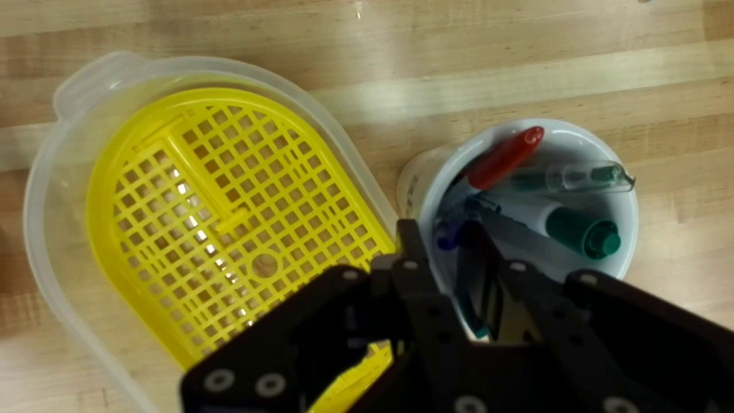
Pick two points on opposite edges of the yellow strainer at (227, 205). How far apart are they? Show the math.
Physical size ≈ 15.7 cm
Opposite edges: (112, 282), (323, 142)
Apparent size = √((323 − 112)² + (282 − 142)²) = 253 px
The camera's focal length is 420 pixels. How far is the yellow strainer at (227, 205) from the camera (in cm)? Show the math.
Depth = focal length × physical size / apparent size = 420 × 15.7 / 253 = 26.1 cm
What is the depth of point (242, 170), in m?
0.26
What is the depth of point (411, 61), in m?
0.28
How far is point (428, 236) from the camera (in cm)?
15.8
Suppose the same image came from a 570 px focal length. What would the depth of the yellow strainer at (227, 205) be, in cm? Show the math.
Depth = focal length × physical size / apparent size = 570 × 15.7 / 253 = 35.4 cm
